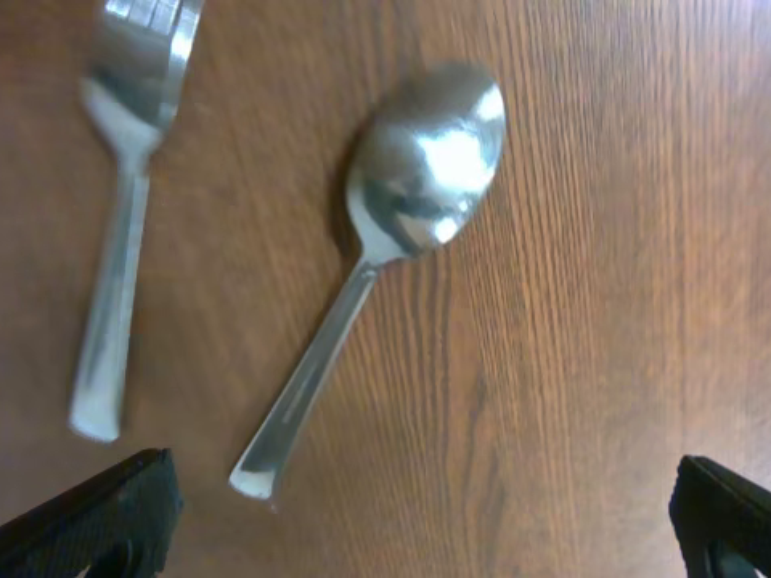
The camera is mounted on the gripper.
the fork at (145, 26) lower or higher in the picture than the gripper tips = higher
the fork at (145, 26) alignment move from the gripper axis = left 86 mm and up 78 mm
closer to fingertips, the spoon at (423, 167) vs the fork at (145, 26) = the spoon
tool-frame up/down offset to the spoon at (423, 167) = up 37 mm
